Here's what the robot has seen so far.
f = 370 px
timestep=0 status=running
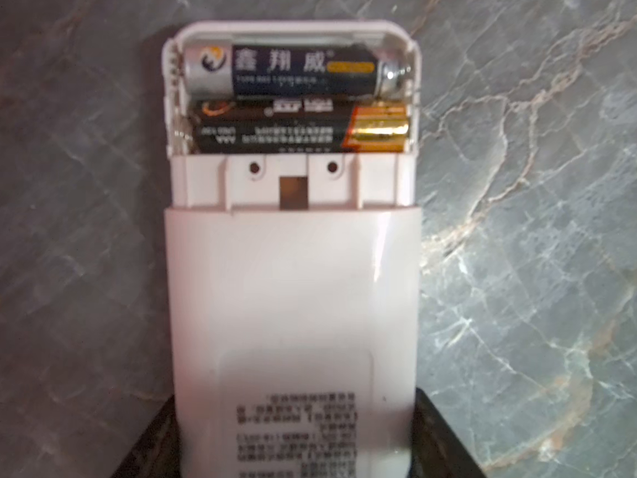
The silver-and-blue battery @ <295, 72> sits 0.08 metres from the camera.
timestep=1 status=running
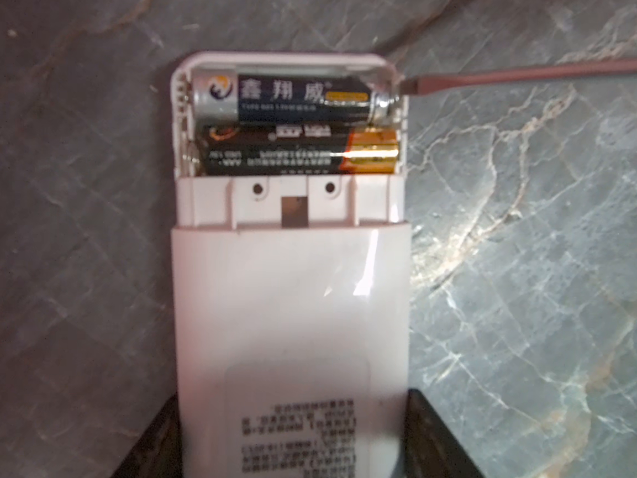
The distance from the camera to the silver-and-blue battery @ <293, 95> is 0.08 metres.
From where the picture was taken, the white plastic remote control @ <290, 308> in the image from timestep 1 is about 0.08 metres away.
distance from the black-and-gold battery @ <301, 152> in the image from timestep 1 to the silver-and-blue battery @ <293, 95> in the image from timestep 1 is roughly 0.01 metres
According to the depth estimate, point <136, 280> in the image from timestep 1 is 0.09 metres from the camera.
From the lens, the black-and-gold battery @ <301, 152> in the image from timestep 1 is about 0.08 metres away.
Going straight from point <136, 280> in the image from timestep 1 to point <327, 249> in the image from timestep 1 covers 0.05 metres.
